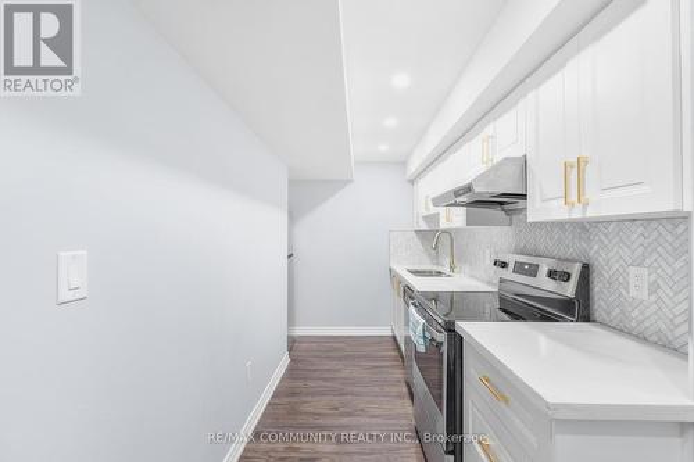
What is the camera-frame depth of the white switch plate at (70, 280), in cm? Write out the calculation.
Edges: (72, 250), (72, 302)
Physical size across the view: about 13.4 cm
Size in pixels = 302 - 250 = 52 px
Focal length: about 330 px
Distance from the camera = focal length * physical size / size in pixels = 330 * 13.4 / 52 = 85.0 cm
